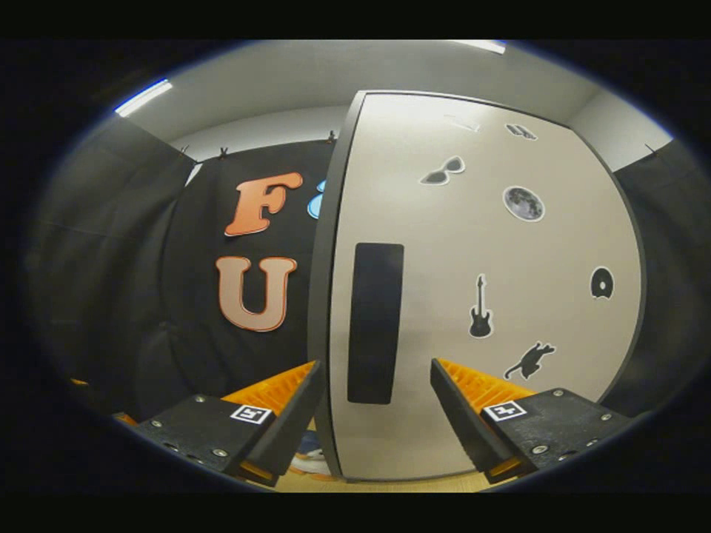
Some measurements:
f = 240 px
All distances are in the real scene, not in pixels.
The vector from pixel x=444, y=266 to pixel x=224, y=163 has a length of 0.836 m.
From the viewpoint of this photo, pixel x=544, y=195 is 0.179 m away.
Pixel x=261, y=403 lies at roughly 0.081 m from the camera.
The estimated depth of pixel x=444, y=266 from the camera is 0.177 m.
From where the picture was taken, pixel x=201, y=200 is about 0.645 m away.
Looking at pixel x=215, y=394 and pixel x=331, y=431, the one further back is pixel x=215, y=394.
The z-distance from the camera to pixel x=224, y=163 is 0.664 m.
The actual distance between pixel x=544, y=195 and pixel x=331, y=431 is close to 0.338 m.
